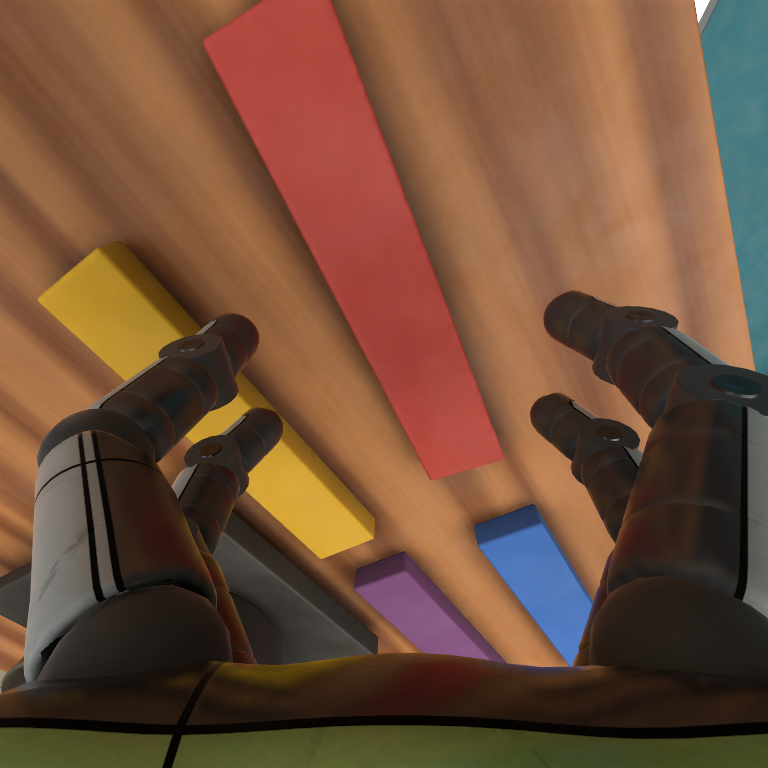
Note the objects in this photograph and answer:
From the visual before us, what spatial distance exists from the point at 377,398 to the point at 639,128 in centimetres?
16.6

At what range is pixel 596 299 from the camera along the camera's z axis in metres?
0.112

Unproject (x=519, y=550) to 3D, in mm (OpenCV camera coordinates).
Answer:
(90, 111, 265)

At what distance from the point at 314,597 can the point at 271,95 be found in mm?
303

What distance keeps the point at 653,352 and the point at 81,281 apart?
0.708 feet

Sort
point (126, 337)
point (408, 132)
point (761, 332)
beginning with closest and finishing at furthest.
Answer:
point (408, 132), point (126, 337), point (761, 332)

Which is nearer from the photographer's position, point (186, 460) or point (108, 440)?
point (108, 440)

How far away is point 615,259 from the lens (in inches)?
7.22

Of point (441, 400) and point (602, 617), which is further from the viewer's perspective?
point (441, 400)

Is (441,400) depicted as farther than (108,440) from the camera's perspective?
Yes

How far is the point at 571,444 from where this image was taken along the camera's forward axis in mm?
124

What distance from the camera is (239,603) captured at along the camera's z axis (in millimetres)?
275

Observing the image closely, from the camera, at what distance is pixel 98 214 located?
178 mm

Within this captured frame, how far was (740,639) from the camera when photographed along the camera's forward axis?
0.036 metres

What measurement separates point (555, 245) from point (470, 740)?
7.52 inches

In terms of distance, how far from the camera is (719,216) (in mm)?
173

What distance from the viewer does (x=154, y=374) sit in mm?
90

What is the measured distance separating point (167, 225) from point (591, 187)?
187mm

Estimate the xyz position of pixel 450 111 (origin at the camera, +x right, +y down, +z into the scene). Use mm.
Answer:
(26, -107, 156)

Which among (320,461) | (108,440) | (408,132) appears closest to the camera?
(108,440)

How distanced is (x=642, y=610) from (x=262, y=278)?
0.189 metres

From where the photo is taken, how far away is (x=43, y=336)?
0.211 meters

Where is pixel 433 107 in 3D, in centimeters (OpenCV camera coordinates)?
(1.9, -10.8, 15.5)
